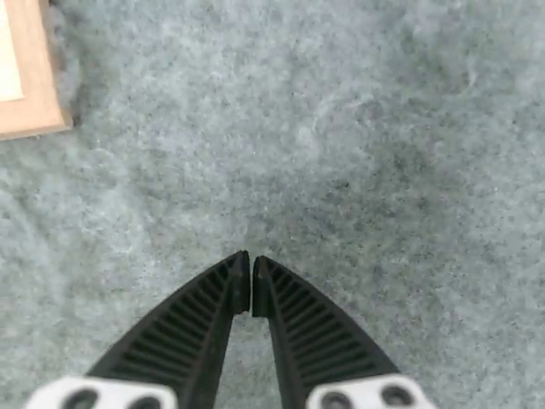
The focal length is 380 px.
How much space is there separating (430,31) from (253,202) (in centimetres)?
9.3

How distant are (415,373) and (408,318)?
2.2 cm

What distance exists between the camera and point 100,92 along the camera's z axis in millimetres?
134

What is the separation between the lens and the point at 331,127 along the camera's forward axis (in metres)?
0.142

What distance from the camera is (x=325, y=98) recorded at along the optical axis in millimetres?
142

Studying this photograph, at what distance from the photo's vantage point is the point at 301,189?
0.142 m

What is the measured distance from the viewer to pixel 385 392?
75 mm

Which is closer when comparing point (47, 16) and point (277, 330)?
point (277, 330)

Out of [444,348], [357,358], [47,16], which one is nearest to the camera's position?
[357,358]

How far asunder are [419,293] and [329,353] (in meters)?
0.074

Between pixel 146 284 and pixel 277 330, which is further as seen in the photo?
pixel 146 284

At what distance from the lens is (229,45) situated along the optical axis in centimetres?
13.8

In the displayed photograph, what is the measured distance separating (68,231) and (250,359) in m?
0.079

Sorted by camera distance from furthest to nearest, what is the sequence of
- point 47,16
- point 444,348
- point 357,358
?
point 444,348, point 47,16, point 357,358

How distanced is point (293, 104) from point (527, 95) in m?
0.092

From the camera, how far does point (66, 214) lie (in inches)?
5.26

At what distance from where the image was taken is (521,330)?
0.153 m

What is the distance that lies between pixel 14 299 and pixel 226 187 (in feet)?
0.270

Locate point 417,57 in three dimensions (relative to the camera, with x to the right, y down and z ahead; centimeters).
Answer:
(5.1, -5.5, 14.5)

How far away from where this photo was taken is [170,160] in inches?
5.38

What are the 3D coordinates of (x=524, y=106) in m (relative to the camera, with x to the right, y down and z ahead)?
(0.095, -0.038, 0.150)

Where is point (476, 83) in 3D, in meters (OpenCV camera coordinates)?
(0.075, -0.046, 0.147)

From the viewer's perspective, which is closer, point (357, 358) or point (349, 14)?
point (357, 358)
